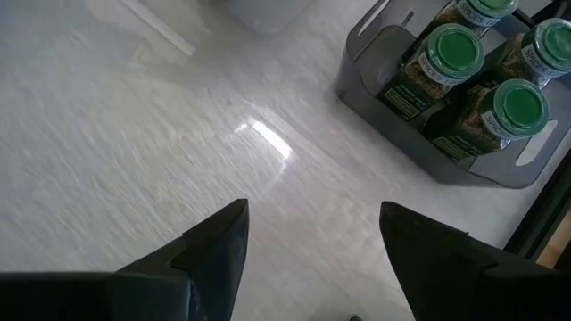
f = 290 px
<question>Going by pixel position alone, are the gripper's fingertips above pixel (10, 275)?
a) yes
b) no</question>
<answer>a</answer>
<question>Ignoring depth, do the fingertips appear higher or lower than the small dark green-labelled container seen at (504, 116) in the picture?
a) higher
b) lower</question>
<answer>b</answer>
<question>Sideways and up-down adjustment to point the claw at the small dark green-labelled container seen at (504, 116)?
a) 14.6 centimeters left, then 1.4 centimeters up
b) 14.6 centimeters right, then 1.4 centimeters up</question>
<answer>b</answer>
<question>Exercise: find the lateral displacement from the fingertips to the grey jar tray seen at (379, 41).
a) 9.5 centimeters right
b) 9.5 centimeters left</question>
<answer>a</answer>
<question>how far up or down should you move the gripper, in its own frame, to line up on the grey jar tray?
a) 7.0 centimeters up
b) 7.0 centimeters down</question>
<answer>a</answer>
